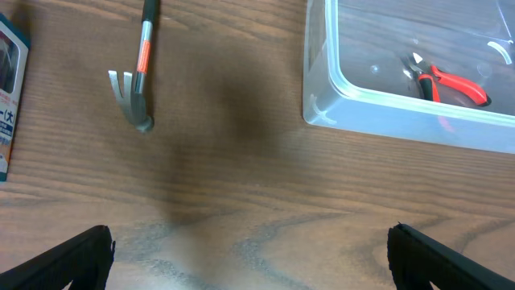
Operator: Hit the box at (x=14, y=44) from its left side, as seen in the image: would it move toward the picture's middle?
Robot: yes
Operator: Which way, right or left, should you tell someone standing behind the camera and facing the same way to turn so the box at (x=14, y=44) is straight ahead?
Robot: left
